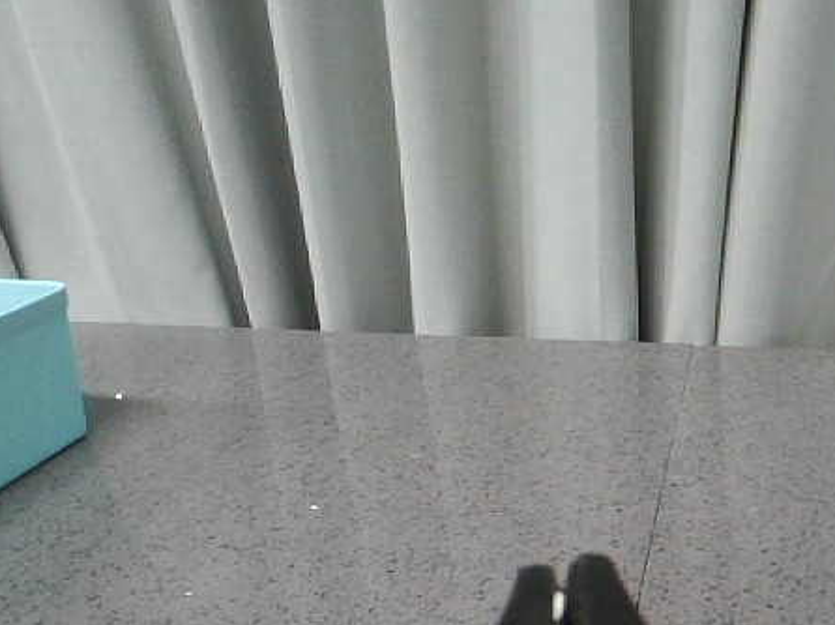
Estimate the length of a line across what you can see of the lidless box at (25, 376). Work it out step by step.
True size ≈ 11.6 cm
Edge pixels: (25, 281), (25, 470)
Size in the image = 470 - 281 = 189 px
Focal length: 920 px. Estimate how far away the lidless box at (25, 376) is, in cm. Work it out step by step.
Distance = focal length · true size / size in the image = 920 · 11.6 / 189 = 56.5 cm
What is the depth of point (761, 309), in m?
0.67
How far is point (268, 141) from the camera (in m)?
0.76
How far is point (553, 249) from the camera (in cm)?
69.7
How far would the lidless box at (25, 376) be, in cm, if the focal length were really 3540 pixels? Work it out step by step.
Distance = focal length · true size / size in the image = 3540 · 11.6 / 189 = 217.3 cm
